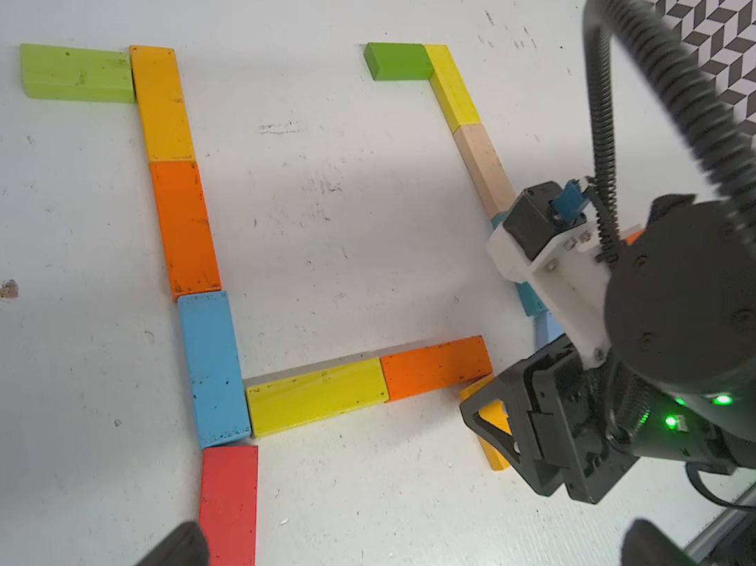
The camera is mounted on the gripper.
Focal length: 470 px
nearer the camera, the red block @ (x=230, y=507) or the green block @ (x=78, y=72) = The red block
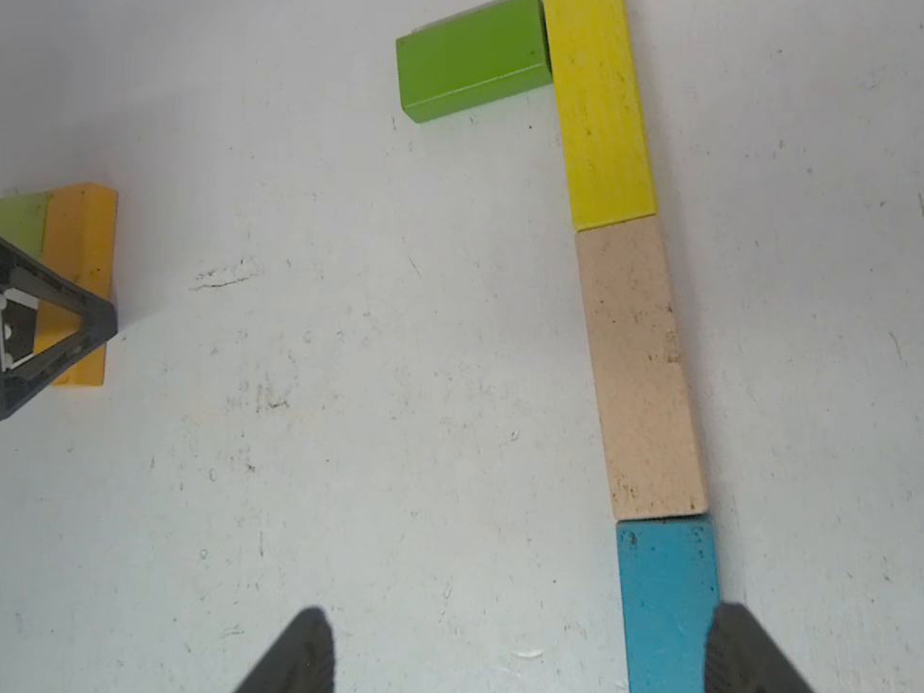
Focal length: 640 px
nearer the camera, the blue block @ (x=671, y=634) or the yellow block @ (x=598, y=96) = The blue block
